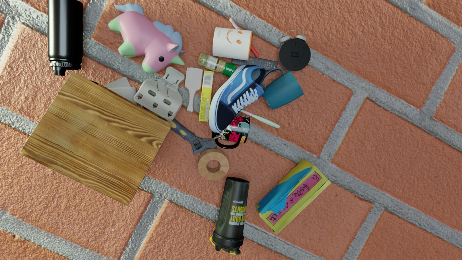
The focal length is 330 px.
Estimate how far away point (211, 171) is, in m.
0.985
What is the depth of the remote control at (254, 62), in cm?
99.0
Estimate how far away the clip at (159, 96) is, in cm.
96.2
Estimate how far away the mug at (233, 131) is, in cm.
98.2
